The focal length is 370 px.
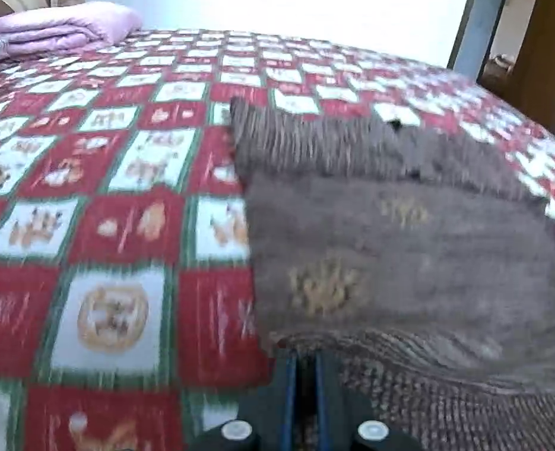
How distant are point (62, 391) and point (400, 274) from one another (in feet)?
0.83

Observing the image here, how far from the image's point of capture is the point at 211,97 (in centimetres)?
54.7

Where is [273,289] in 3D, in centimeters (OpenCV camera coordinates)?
(-0.3, 4.3, 24.3)

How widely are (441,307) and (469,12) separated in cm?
269.5

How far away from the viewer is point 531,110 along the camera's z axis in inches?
90.05

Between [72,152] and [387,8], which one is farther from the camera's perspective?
[387,8]

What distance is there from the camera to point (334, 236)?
0.978 ft

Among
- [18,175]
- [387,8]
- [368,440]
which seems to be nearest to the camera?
[368,440]

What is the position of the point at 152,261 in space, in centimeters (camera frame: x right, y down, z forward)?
(-9.1, 2.4, 25.3)

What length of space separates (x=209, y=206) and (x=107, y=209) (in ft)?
0.30

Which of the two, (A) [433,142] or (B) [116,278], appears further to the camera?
(A) [433,142]

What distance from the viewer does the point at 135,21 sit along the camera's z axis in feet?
3.75

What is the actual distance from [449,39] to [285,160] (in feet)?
8.17

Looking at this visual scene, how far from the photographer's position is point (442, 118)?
658mm

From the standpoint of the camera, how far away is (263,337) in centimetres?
21.5

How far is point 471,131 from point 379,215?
0.45 m

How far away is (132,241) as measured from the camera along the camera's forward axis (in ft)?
0.88

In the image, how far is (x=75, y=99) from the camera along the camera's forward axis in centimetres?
52.3

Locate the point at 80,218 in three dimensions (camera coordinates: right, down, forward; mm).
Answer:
(-169, -10, 280)

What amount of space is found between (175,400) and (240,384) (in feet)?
0.13

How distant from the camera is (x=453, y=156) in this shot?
1.555ft

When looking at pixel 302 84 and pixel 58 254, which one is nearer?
pixel 58 254

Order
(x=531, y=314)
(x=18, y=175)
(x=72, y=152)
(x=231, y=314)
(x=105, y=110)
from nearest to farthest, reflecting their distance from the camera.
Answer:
(x=231, y=314) < (x=531, y=314) < (x=18, y=175) < (x=72, y=152) < (x=105, y=110)
